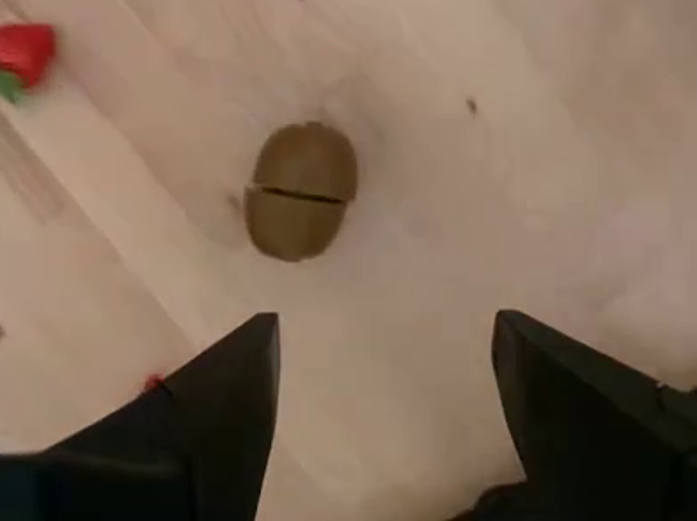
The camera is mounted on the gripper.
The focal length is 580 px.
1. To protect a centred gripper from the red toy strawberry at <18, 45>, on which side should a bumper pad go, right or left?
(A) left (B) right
(A)
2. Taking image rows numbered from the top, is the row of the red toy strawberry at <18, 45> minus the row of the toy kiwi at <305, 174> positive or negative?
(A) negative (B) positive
(A)
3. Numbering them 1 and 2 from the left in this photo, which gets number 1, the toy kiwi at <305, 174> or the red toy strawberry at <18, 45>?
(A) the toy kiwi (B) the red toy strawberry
(B)
